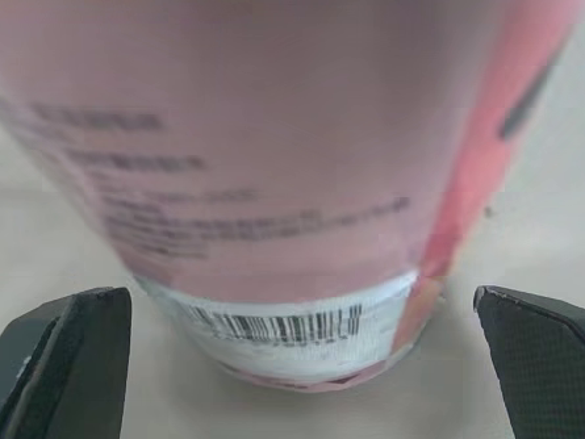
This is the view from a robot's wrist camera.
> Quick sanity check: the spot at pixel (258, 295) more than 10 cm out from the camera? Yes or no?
No
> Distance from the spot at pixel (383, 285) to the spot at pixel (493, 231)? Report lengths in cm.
Approximately 5.4 cm
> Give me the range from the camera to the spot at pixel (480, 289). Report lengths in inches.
Approximately 4.1 in
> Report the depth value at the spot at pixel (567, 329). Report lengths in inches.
Approximately 3.0 in
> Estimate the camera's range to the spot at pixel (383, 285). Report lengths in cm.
Approximately 6.8 cm
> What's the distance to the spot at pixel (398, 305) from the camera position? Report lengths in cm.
Approximately 7.7 cm
